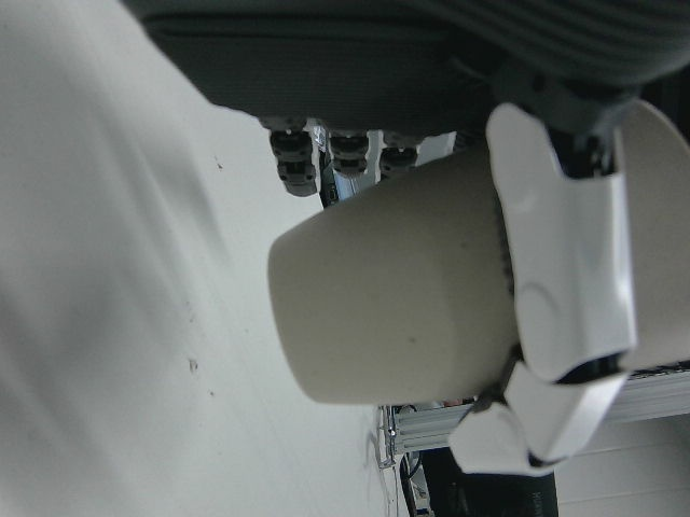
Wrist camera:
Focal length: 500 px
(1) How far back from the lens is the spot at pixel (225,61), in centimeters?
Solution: Roughly 8 centimeters.
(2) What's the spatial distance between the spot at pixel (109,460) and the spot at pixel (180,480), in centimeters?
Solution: Roughly 5 centimeters.
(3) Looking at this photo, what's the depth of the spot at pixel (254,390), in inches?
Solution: Roughly 12 inches.
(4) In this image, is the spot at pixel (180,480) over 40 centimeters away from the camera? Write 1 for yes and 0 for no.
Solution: 0
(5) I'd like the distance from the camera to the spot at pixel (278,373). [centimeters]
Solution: Roughly 36 centimeters.
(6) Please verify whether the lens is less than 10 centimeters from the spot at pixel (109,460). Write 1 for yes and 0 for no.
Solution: 0
